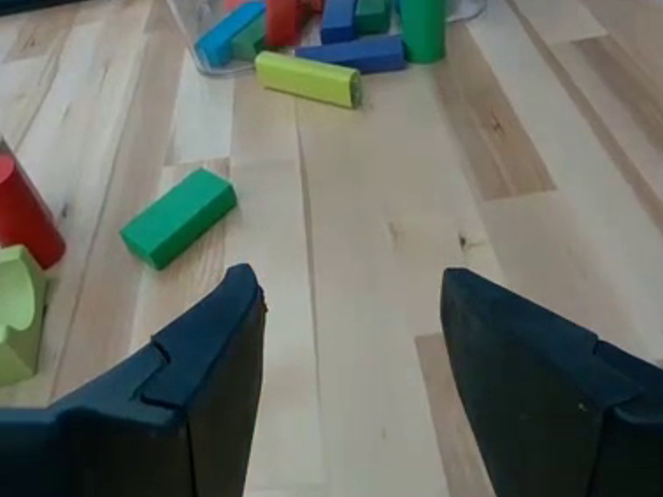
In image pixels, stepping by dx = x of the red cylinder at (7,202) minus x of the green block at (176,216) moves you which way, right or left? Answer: left
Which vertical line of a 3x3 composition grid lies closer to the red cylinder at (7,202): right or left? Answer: left
